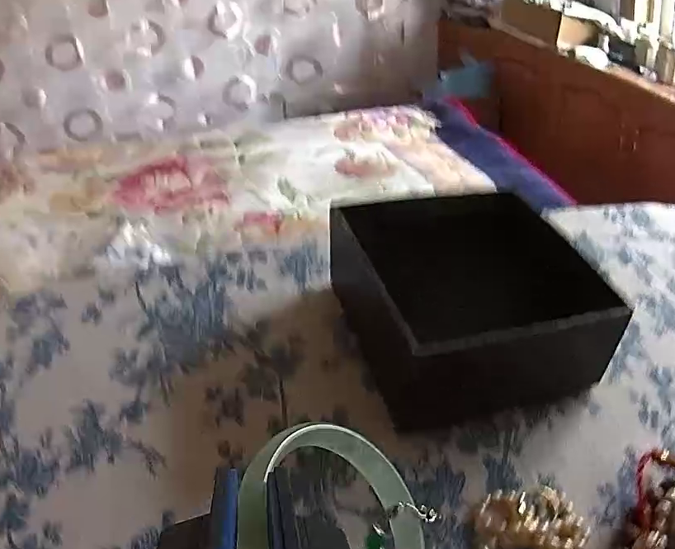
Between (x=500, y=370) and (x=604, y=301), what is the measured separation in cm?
8.0

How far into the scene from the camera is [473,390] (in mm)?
222

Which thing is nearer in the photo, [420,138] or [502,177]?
[502,177]

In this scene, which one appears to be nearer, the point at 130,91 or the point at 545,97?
the point at 545,97

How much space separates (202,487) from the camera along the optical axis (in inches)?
8.05

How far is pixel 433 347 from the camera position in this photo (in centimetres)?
20.0

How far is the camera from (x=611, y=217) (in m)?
0.424

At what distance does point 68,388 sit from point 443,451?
203 mm

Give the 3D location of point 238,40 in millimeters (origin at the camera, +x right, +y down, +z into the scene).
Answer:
(-361, -970, 1898)

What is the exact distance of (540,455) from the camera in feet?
0.732

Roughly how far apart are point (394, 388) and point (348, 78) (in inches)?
82.37

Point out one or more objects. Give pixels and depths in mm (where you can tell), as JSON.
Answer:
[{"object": "cluttered wooden sideboard", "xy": [666, 124]}, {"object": "pale green jade bangle", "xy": [340, 446]}, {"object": "open black box", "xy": [476, 305], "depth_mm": 306}, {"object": "folded floral quilt", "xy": [212, 182], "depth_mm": 1120}]

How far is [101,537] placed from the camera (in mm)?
178

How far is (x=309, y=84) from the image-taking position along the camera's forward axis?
2094 mm

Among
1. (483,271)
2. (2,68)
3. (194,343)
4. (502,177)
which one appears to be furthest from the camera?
(2,68)

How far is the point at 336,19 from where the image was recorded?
6.450 feet

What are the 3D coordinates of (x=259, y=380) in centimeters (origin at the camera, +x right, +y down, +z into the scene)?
(-4.0, 5.5, 25.8)

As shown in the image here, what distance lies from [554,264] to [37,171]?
128.4cm
